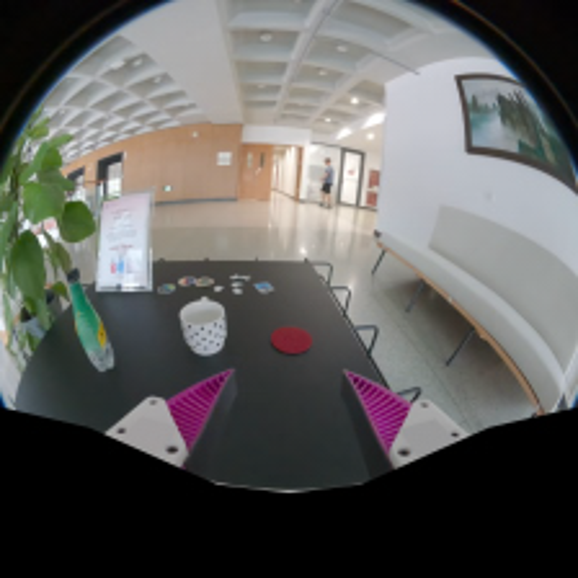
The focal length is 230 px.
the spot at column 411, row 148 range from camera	2.3 meters
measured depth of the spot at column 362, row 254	2.6 meters
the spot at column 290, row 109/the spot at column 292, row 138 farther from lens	the spot at column 292, row 138
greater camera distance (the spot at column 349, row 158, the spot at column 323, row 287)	the spot at column 349, row 158
